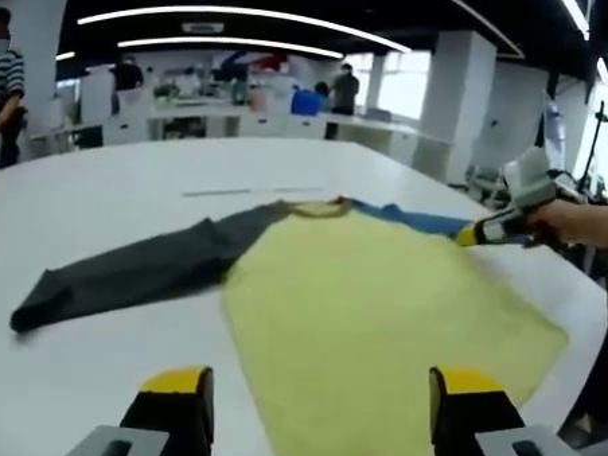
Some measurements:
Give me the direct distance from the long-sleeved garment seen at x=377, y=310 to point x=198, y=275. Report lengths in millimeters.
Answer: Approximately 194 mm.
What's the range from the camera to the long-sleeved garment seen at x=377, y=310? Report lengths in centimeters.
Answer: Approximately 27.5 cm.
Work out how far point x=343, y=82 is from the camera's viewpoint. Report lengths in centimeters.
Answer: Approximately 435.7 cm.
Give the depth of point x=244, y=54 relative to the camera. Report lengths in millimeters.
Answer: Approximately 5319 mm.
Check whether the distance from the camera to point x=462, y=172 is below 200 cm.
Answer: Nope.
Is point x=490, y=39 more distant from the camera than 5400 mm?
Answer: Nope.
